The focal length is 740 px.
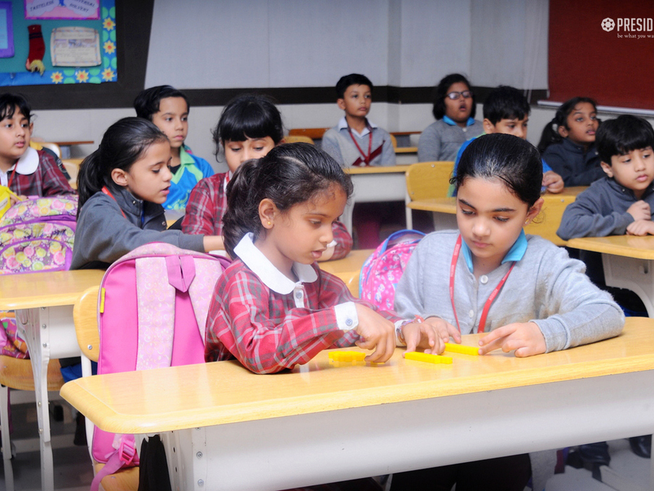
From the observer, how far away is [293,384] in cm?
103

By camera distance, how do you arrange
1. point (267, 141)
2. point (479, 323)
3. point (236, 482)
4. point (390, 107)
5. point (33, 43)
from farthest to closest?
point (390, 107) > point (33, 43) > point (267, 141) > point (479, 323) > point (236, 482)

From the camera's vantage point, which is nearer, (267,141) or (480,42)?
(267,141)

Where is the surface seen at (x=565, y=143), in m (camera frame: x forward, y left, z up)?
(4.44, -1.42, 0.61)

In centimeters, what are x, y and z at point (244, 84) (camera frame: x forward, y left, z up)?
(682, 76, 148)

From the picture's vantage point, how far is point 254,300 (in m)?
1.22

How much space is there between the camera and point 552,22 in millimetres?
5860

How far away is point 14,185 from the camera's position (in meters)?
3.32

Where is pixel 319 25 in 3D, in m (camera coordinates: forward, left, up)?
(6.99, 0.07, 2.06)

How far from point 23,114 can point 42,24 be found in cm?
289

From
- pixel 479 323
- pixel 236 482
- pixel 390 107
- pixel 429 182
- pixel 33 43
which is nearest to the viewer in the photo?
pixel 236 482

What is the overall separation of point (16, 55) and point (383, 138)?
300 cm

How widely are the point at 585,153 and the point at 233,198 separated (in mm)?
3387

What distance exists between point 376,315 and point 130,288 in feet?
2.17

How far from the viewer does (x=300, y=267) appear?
4.51ft

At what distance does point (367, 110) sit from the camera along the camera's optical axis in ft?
17.2

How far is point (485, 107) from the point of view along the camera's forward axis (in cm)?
408

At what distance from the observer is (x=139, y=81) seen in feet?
20.8

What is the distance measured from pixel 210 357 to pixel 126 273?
0.33m

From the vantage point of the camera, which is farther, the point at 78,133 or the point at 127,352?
the point at 78,133

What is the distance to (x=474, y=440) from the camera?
1.12 m

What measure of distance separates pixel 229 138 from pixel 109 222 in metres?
0.51

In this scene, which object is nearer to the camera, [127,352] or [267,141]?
[127,352]
